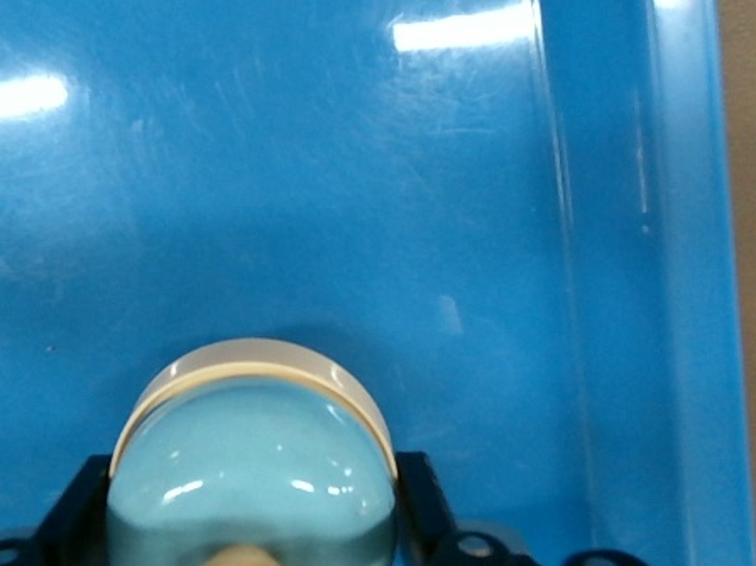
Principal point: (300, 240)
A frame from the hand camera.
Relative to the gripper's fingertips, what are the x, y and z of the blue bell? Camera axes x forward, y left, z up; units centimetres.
[-4.9, -0.3, 1.7]
